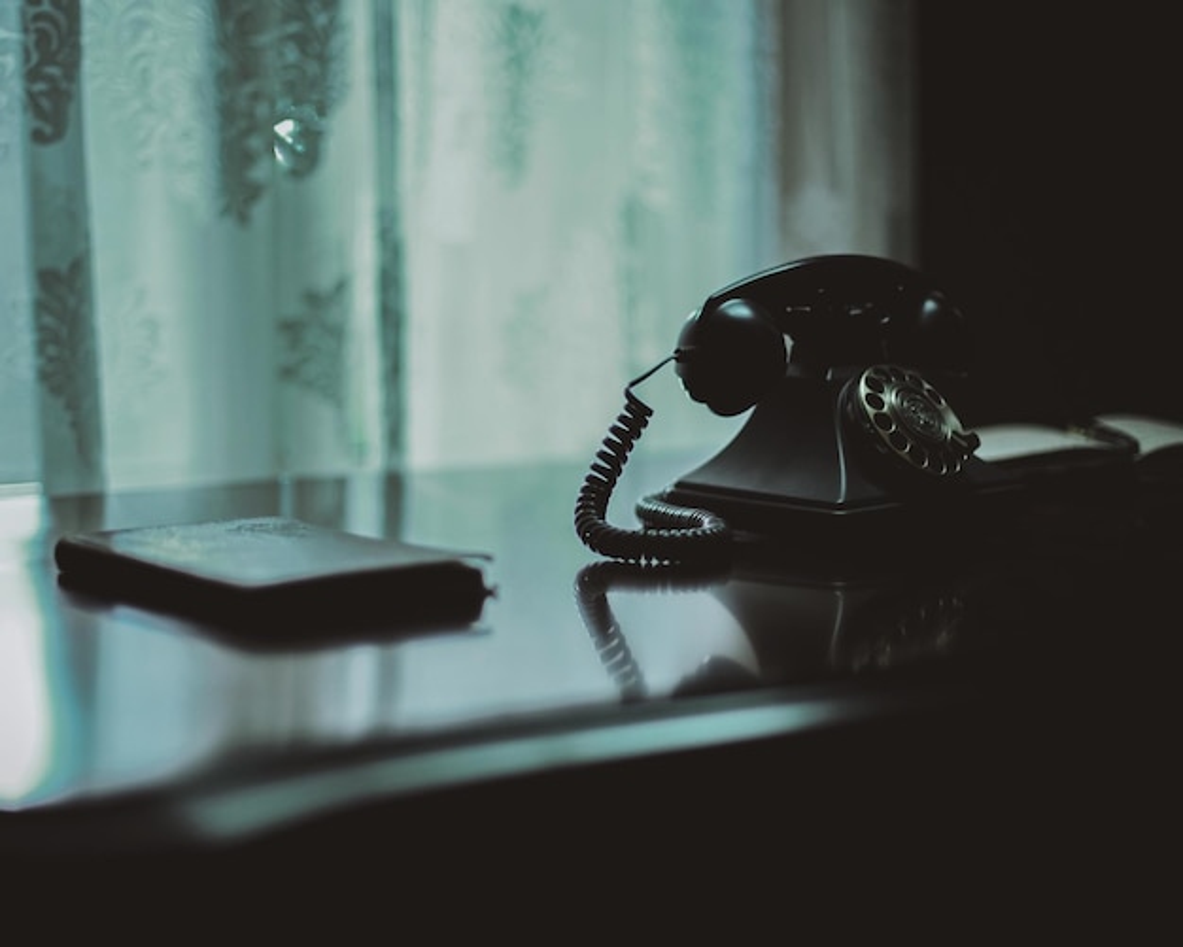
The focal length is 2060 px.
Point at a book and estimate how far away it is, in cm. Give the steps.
Pixel: (276, 577)
Endpoints: (57, 562), (488, 588)
Span in the image = sqrt((488 - 57)^2 + (588 - 562)^2) = 432 px
True span ≈ 24.3 cm
Distance = focal length * true span / span in the image = 2060 * 24.3 / 432 = 115.9 cm
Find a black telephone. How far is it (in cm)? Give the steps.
Pixel: (809, 416)
Endpoints: (575, 518), (968, 348)
Span in the image = sqrt((968 - 575)^2 + (518 - 348)^2) = 428 px
True span ≈ 28.9 cm
Distance = focal length * true span / span in the image = 2060 * 28.9 / 428 = 139.1 cm
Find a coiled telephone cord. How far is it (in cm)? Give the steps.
Pixel: (651, 511)
Endpoints: (607, 433), (673, 562)
Span in the image = sqrt((673 - 607)^2 + (562 - 433)^2) = 145 px
True span ≈ 9.4 cm
Distance = focal length * true span / span in the image = 2060 * 9.4 / 145 = 133.5 cm
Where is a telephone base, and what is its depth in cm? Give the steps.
Pixel: (836, 482)
Endpoints: (685, 475), (1013, 509)
Span in the image = sqrt((1013 - 685)^2 + (509 - 475)^2) = 330 px
True span ≈ 22.1 cm
Distance = focal length * true span / span in the image = 2060 * 22.1 / 330 = 138.0 cm
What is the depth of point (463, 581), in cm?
118.2
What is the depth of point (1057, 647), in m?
1.078
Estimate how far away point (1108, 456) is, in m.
1.692
